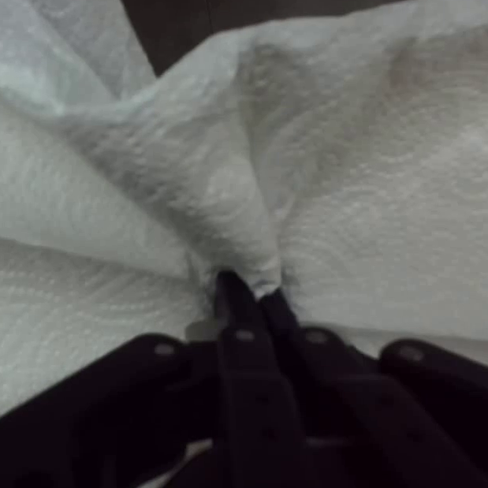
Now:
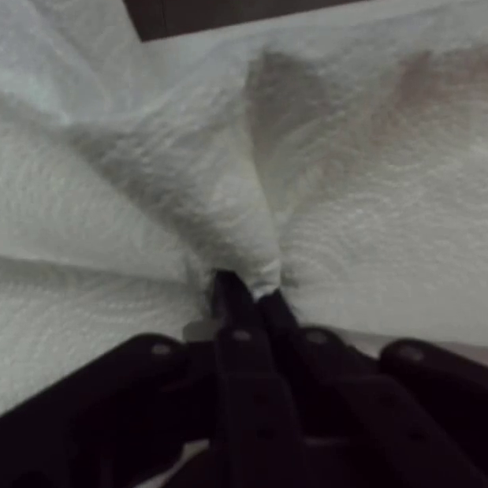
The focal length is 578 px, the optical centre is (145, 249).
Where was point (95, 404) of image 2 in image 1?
on the gripper
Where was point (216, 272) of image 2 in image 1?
moved
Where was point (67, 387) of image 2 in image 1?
on the gripper
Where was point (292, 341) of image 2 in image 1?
on the gripper
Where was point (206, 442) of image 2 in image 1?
on the gripper
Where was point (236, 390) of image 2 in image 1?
on the gripper
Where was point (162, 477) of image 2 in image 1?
on the gripper
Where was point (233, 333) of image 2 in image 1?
on the gripper
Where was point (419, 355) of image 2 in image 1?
on the gripper
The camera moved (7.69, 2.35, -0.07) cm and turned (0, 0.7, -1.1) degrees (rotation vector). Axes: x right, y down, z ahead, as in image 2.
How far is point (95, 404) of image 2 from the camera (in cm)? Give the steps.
In image 1: it moves with the camera, so can't triangulate
Estimated depth ≈ 10.2 cm
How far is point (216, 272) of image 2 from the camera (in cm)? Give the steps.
In image 1: it moved, so can't triangulate
Estimated depth ≈ 15.9 cm
